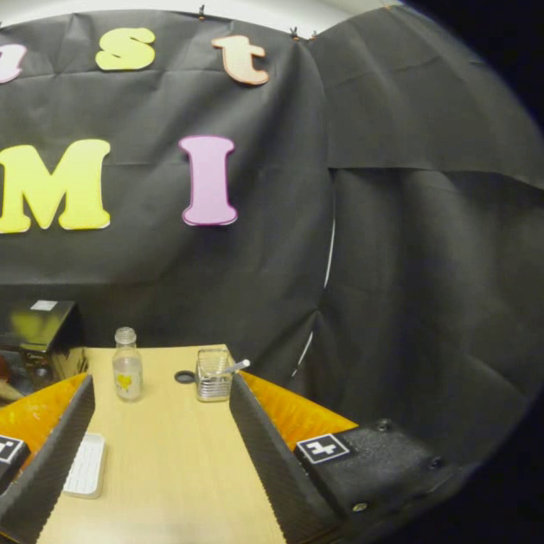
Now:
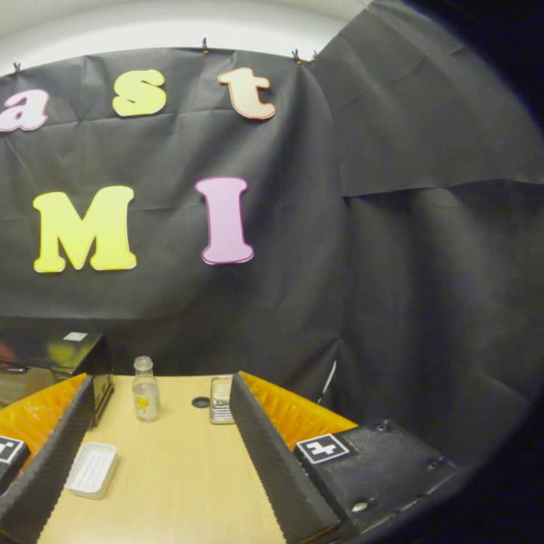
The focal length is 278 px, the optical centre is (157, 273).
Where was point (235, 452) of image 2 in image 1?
[233, 430]
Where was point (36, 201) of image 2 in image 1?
[1, 155]
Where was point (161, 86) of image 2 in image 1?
[150, 43]
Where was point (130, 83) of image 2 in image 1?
[117, 39]
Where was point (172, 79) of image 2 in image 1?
[163, 38]
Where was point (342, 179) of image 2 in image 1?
[330, 150]
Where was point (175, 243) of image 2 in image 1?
[153, 201]
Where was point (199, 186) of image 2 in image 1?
[183, 143]
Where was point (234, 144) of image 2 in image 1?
[223, 104]
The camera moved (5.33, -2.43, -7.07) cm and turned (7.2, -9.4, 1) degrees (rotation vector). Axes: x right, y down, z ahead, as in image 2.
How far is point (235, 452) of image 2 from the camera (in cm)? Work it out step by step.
Match in image 1: (233, 430)
Lens distortion: too large to triangulate
Depth ≈ 40.9 cm
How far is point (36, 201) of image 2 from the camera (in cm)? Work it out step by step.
Match in image 1: (1, 155)
Lens distortion: too large to triangulate
Depth ≈ 83.8 cm
